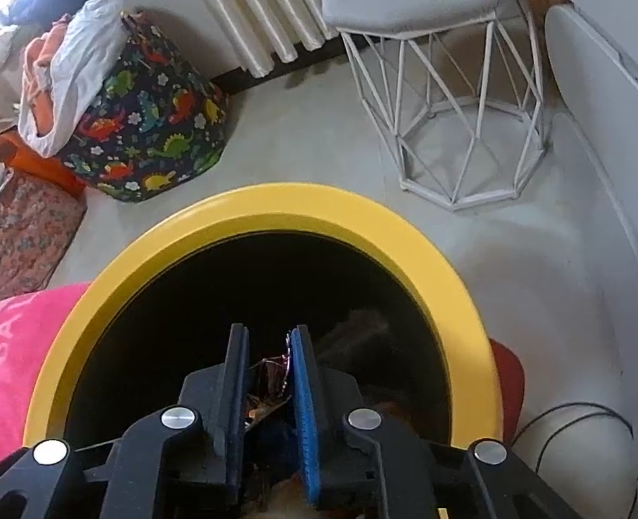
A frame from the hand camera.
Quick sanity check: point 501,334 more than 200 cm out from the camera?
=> no
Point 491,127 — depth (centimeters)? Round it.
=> 87 cm
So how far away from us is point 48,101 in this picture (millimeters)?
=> 893 mm
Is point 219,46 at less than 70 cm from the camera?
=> no
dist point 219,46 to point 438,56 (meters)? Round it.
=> 0.71 m
